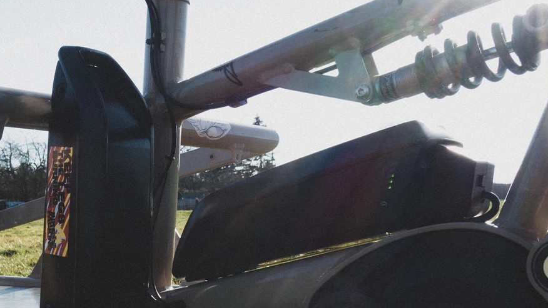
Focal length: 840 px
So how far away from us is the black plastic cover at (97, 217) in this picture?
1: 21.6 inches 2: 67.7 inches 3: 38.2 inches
3
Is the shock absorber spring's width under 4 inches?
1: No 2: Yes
2
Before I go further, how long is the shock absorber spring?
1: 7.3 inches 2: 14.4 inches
1
